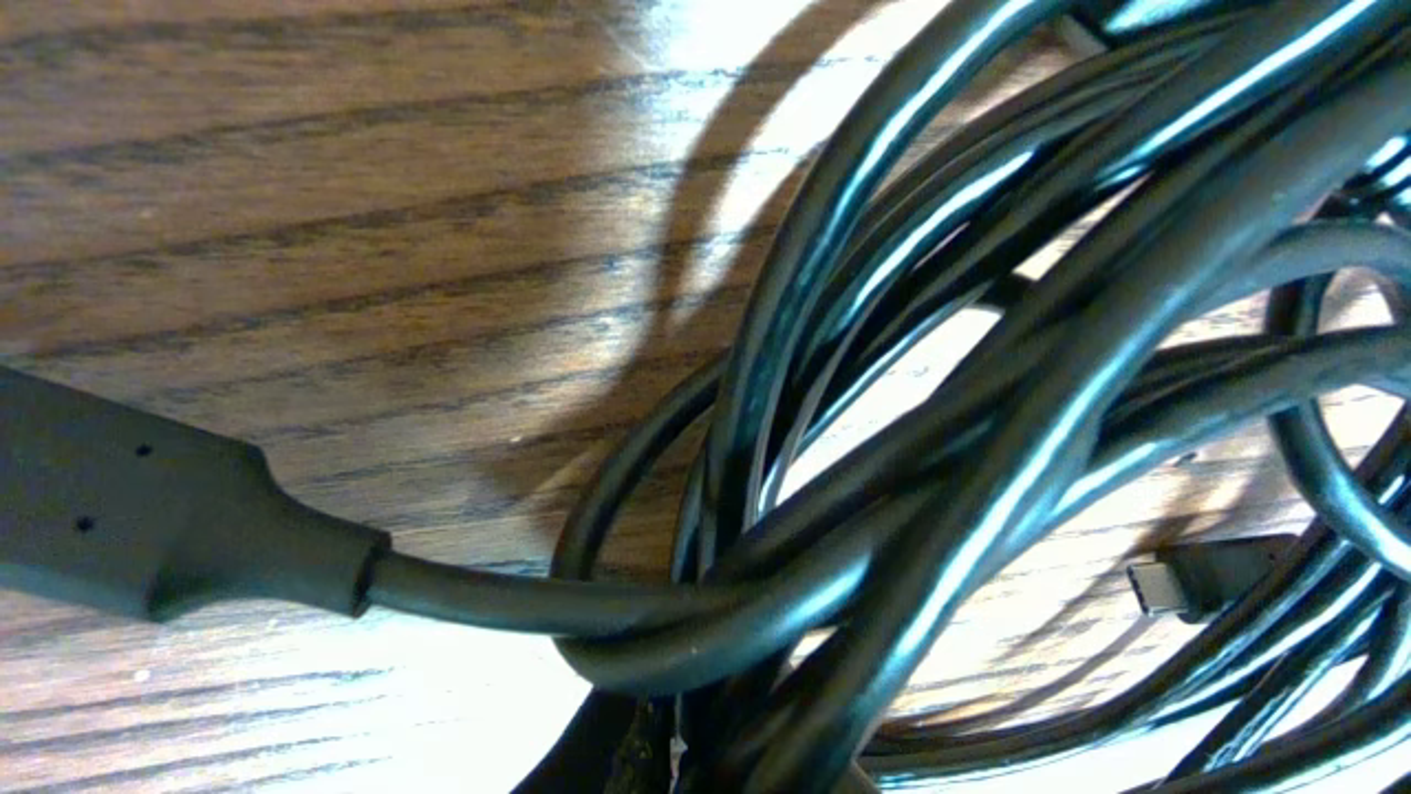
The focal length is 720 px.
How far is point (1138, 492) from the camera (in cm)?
10.8
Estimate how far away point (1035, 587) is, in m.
0.113
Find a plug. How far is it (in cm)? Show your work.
Position in the image: (155, 528)
Opposite edges: (146, 616), (203, 431)
Span in the image = √((203 − 146)² + (616 − 431)²) = 194 px
Physical span ≈ 1.6 cm
Depth = focal length × physical span / span in the image = 720 × 1.6 / 194 = 5.9 cm
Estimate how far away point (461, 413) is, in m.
0.073
